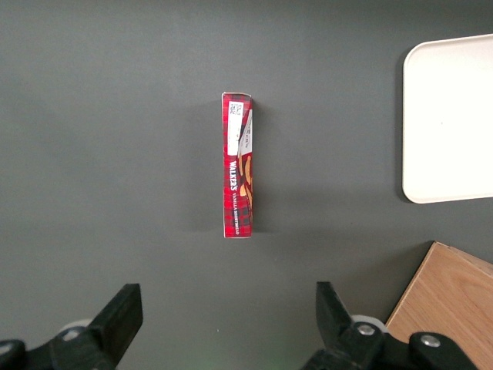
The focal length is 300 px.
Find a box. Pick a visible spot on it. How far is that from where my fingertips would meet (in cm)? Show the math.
Where the fingertips would meet: pixel (226, 284), depth ≈ 16.3 cm
Box: pixel (236, 103), depth ≈ 41.0 cm
Forward = object depth - fingertip depth = 41.0 - 16.3 = 24.7 cm
Right of the fingertips ≈ -0.4 cm
Down from the fingertips ≈ -16.9 cm
Total distance = √(forward² + right² + down²) = √(24.7² + (-0.4)² + (-16.9)²) = 29.9 cm
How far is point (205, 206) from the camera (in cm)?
54.7
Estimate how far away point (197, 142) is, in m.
0.520
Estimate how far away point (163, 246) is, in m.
0.566
